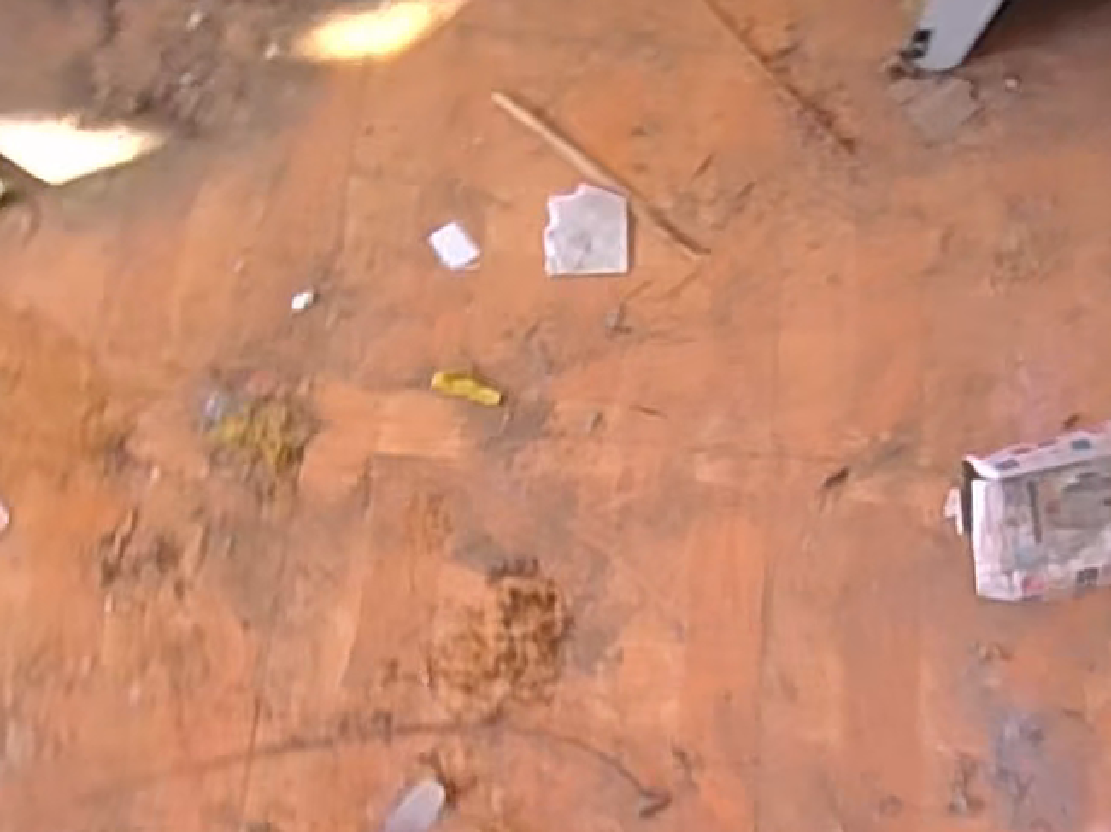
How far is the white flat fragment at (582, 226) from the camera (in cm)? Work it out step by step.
Opposite edges: (585, 183), (585, 279)
True size ≈ 12.8 cm
Size in the image = 279 - 183 = 96 px
Focal length ≈ 1190 px
Distance from the camera = focal length · true size / size in the image = 1190 · 12.8 / 96 = 158.7 cm
